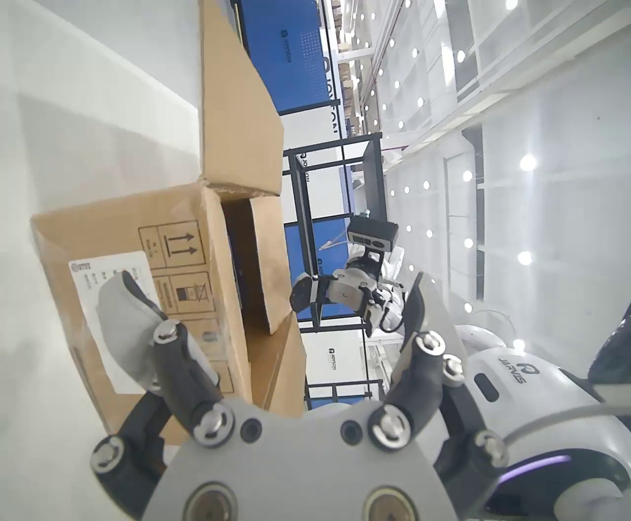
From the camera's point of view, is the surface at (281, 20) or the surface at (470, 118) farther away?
The surface at (470, 118)

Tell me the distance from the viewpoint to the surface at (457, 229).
Approximately 4.99 m

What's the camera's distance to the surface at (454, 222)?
Approximately 5.04 m

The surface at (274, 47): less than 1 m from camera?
Nope

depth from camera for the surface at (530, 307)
Approximately 3.73 m

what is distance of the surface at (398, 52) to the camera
Approximately 4.95 m

